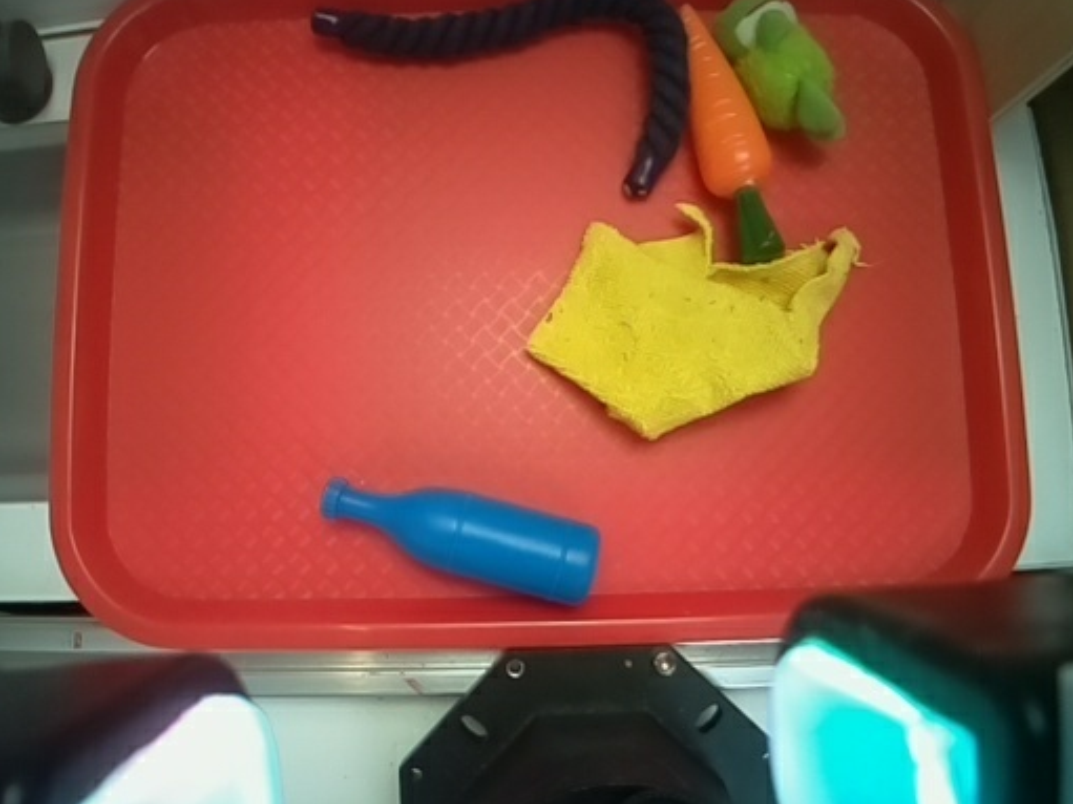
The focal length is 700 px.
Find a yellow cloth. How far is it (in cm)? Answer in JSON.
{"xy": [693, 328], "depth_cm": 26.7}
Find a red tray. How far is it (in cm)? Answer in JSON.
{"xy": [316, 320], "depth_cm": 29.3}
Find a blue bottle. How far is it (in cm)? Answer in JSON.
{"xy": [467, 540], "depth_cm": 26.6}
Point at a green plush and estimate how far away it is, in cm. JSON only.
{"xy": [784, 61], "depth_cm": 27.8}
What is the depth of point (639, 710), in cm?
26.9
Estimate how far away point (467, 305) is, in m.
0.295
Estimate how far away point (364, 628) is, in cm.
27.3
